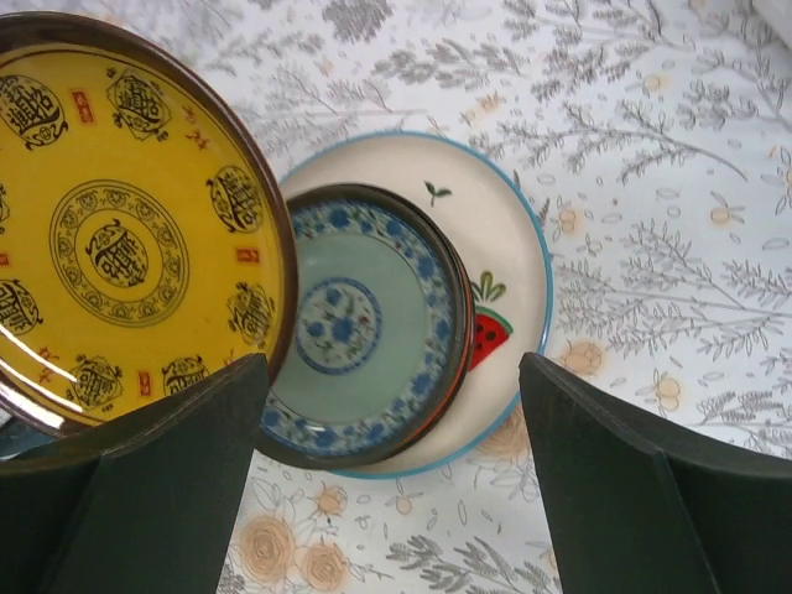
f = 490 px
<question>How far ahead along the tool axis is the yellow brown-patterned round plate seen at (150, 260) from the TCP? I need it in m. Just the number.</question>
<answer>0.047</answer>
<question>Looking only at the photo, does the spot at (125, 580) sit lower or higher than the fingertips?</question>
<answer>lower</answer>
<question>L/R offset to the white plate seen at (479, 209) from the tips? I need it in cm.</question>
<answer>right 4.9</answer>
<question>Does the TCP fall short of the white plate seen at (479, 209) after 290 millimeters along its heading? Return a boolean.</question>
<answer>false</answer>
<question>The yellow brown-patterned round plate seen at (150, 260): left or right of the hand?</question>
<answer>left</answer>
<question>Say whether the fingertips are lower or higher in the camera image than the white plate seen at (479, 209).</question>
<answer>lower</answer>
